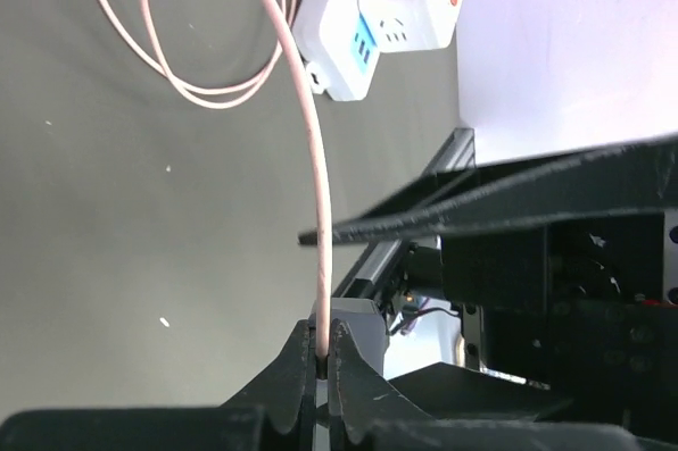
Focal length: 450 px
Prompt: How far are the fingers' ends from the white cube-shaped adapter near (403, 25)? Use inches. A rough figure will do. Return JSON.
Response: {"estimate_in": 11}

